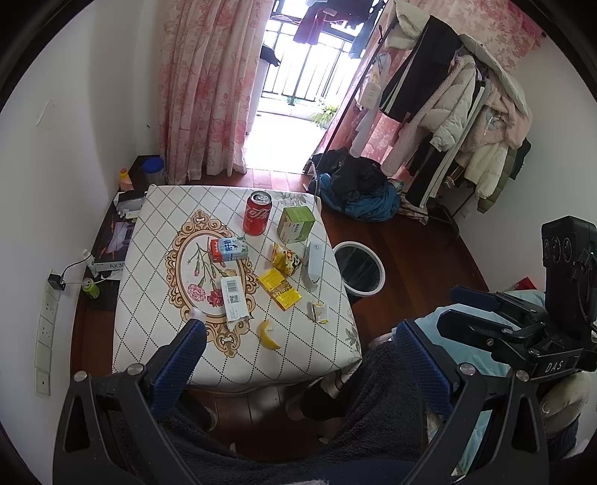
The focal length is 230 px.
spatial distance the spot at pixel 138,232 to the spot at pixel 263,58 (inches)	63.6
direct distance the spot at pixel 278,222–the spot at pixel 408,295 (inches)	38.5
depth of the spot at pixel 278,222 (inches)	26.3
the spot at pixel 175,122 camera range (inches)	34.4
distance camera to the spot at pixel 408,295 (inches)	48.9
